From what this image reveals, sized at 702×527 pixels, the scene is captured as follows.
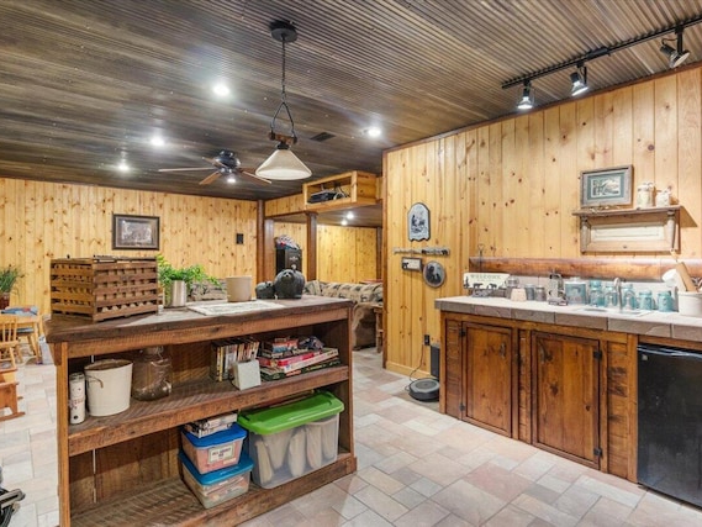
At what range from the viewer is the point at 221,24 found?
2.15 metres

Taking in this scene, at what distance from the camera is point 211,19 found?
2106mm

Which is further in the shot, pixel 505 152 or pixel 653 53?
pixel 505 152

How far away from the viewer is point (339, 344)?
8.08ft

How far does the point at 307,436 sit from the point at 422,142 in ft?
10.4

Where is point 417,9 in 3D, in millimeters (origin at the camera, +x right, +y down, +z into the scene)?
(341, -1308, 2098)

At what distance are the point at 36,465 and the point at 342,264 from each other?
9267 millimetres

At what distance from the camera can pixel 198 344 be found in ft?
6.99

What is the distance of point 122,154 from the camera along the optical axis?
473cm

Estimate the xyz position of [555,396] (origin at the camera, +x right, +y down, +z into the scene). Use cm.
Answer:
(131, 86, 264)

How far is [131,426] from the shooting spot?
1.62 metres

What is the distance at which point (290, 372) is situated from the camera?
2.18 metres

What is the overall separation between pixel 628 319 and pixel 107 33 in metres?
3.33

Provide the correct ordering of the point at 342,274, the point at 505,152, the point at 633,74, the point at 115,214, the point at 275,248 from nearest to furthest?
the point at 633,74, the point at 505,152, the point at 115,214, the point at 275,248, the point at 342,274

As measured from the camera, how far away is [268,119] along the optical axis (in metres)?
3.65

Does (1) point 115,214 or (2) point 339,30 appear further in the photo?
(1) point 115,214

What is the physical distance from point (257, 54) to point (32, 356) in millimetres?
5236

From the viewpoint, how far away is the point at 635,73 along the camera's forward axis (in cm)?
286

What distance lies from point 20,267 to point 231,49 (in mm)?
5699

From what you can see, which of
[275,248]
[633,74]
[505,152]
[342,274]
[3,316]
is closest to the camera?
[633,74]

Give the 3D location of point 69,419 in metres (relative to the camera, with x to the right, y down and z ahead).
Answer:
(-1.09, 0.60, 1.53)

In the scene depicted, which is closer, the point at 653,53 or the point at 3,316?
the point at 653,53

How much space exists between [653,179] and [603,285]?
0.80 meters
